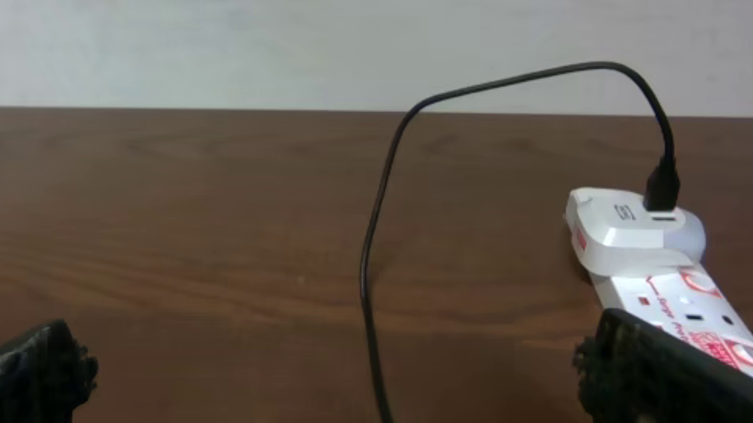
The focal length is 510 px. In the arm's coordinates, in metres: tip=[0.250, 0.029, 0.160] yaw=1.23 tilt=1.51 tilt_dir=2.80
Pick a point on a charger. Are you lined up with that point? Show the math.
Charger: at (363, 291)
Going straight down, the gripper lands: below the image
Offset right in the image ≈ 0.014 m
Offset up in the image ≈ 0.204 m
Image right, in the arm's axes = (cos(yaw), sin(yaw)) = (cos(1.23), sin(1.23)) = (0.334, 0.942)
Image up, in the arm's axes = (-sin(yaw), cos(yaw)) = (-0.942, 0.334)
Move = offset right × image right + offset up × image up = 0.014 × (0.334, 0.942) + 0.204 × (-0.942, 0.334) = (-0.187, 0.081) m
Target = tip + move = (0.250, 0.029) + (-0.187, 0.081) = (0.063, 0.110) m
Length of the move = √((-0.187)² + 0.081²) = 0.204 m
Lined up (within 0.02 m)? 0.204 ≥ 0.02, so no
